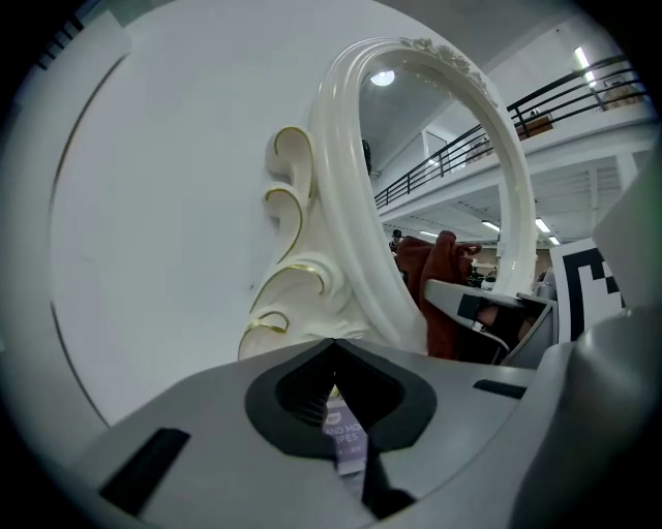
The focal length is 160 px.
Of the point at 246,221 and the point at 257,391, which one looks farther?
the point at 246,221

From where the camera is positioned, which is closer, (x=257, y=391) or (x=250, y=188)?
(x=257, y=391)

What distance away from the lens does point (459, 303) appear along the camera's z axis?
101 mm

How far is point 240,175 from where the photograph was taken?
0.128m

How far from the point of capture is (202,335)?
0.442ft

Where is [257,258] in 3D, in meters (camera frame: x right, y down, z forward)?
(-0.071, -0.004, 0.140)

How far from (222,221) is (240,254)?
0.037 metres

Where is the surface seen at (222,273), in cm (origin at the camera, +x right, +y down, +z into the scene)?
(-10.8, 1.0, 13.5)

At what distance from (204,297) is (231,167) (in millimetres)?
134

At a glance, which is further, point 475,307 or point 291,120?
point 291,120

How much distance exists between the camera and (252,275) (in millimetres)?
141

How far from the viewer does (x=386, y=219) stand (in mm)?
5133

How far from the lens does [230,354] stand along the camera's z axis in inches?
5.61

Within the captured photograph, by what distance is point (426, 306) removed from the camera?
0.143 meters

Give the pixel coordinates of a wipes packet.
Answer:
(344,439)

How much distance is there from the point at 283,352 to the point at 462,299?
0.441 feet

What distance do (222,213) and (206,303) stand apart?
0.306ft

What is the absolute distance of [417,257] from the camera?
172 millimetres
